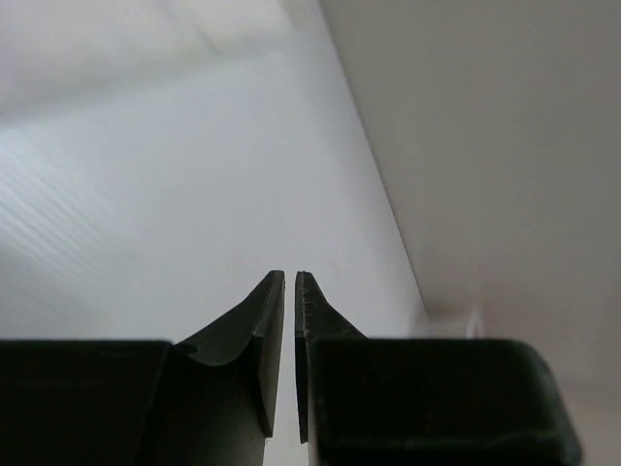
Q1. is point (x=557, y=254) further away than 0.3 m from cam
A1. yes

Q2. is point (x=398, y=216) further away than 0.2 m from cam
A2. yes

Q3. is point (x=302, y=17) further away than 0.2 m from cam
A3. yes

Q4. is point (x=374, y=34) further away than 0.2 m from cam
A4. yes

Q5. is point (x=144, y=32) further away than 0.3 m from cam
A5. no

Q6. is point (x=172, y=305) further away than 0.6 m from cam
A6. no

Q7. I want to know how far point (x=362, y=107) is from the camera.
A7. around 0.462 m

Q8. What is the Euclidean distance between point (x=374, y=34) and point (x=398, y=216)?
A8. around 0.265 m

